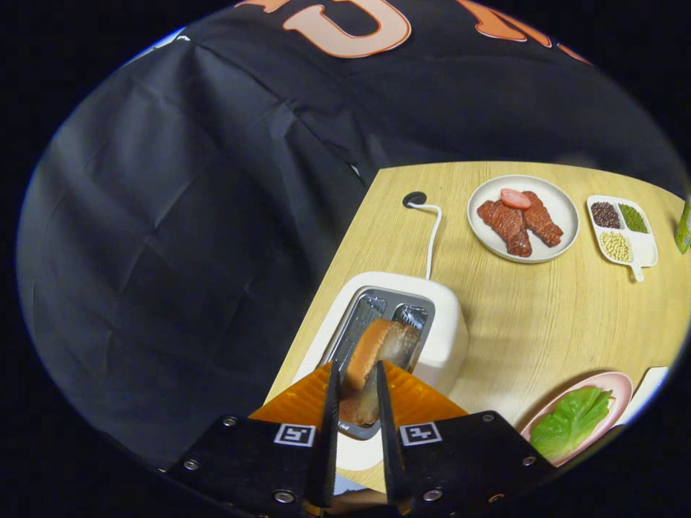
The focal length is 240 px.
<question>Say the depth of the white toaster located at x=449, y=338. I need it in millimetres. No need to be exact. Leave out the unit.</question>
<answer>153</answer>
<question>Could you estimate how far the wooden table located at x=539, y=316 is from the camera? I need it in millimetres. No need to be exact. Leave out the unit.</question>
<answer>234</answer>
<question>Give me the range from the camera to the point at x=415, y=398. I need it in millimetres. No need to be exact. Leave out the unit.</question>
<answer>87</answer>
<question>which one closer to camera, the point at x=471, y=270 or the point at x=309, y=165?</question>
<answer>point at x=471, y=270</answer>
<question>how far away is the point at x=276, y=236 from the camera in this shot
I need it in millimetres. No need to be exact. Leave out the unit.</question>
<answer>777</answer>
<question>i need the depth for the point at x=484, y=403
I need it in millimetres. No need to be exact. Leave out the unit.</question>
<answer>208</answer>
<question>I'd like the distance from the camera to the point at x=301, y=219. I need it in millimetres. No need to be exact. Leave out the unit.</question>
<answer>834</answer>
